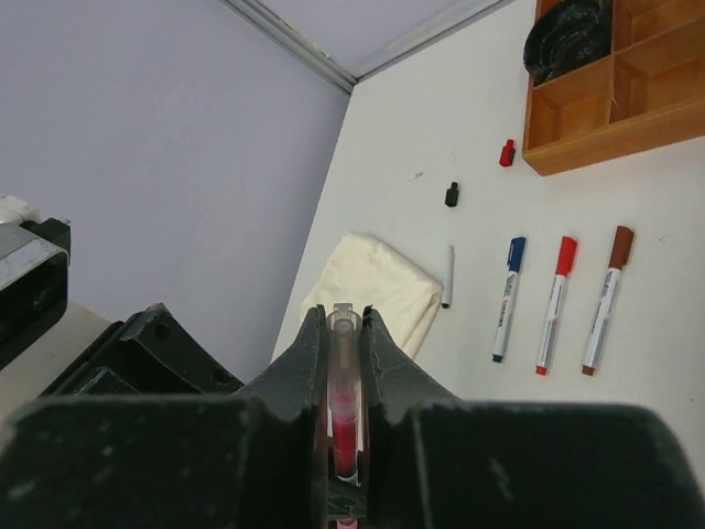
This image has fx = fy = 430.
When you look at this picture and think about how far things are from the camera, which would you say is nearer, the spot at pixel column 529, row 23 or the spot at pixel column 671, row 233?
the spot at pixel column 671, row 233
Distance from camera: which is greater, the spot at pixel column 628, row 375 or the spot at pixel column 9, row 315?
the spot at pixel column 628, row 375
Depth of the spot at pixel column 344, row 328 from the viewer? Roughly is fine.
~13 centimeters
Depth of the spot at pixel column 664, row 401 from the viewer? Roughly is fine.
~33 centimeters
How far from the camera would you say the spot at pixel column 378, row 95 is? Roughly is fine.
~84 centimeters
